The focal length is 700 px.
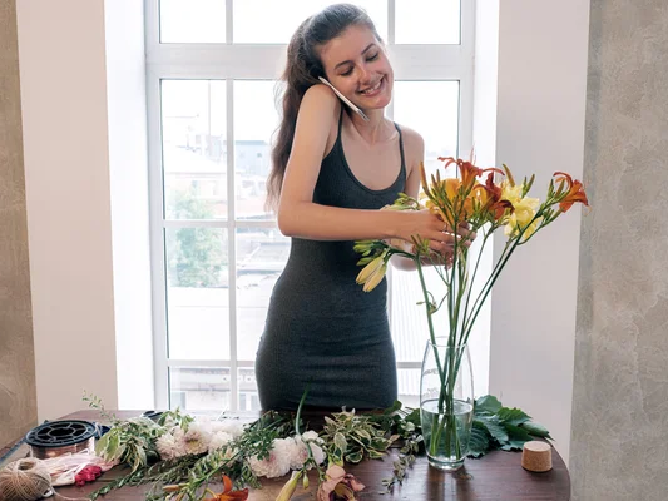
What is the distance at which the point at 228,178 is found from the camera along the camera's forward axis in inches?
93.4

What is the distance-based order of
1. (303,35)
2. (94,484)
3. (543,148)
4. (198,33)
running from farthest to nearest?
1. (198,33)
2. (543,148)
3. (303,35)
4. (94,484)

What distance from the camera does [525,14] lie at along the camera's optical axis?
194 centimetres

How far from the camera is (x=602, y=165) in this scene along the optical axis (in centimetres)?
206

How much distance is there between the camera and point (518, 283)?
202 centimetres

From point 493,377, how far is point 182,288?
3.61 ft

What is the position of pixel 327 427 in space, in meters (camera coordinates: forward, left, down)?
(1.26, 0.01, 0.32)

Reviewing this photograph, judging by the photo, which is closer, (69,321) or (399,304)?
(69,321)

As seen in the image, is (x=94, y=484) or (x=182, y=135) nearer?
(x=94, y=484)

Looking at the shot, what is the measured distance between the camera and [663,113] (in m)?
2.03

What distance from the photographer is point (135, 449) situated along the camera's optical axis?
47.4 inches

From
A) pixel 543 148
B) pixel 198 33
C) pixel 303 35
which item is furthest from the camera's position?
pixel 198 33

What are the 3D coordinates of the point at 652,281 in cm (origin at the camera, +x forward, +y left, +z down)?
(209, -95, 9)

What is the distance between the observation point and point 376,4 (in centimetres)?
231

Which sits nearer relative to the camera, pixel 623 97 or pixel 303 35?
pixel 303 35

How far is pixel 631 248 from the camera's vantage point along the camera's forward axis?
2085mm

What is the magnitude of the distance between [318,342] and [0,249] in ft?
3.63

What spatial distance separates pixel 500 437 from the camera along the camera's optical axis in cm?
126

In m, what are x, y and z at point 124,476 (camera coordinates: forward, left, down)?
(1.16, 0.34, 0.37)

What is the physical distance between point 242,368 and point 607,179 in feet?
4.44

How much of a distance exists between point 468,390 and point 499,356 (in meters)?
0.93

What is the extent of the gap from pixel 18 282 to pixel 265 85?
3.28ft

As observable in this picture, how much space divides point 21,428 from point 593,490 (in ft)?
5.97
